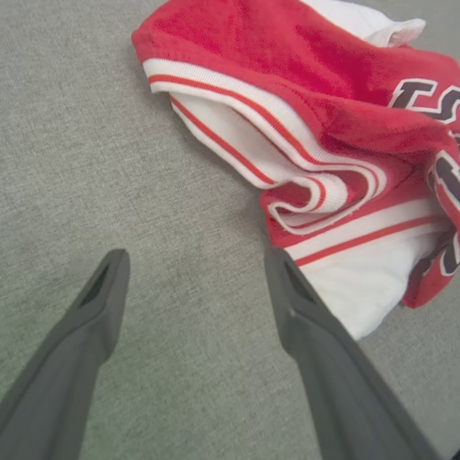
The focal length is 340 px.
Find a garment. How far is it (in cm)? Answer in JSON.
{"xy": [376, 174], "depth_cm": 15.0}
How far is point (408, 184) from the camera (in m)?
0.163
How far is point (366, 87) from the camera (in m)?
0.175
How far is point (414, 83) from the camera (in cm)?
16.7
